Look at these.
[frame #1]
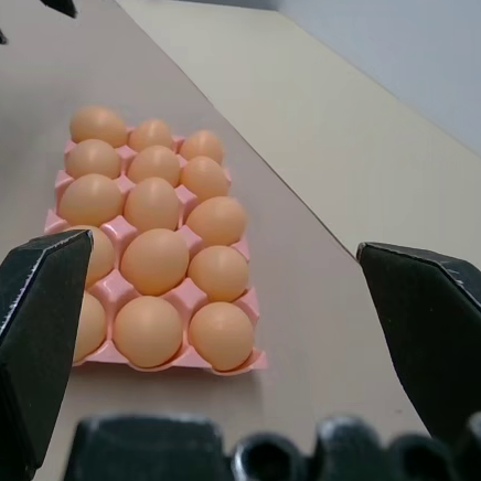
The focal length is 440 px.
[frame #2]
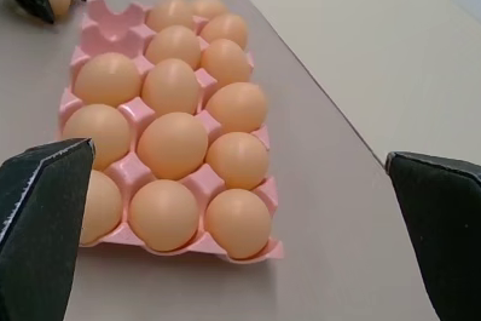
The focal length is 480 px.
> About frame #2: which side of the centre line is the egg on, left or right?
left
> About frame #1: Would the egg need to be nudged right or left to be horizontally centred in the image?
right
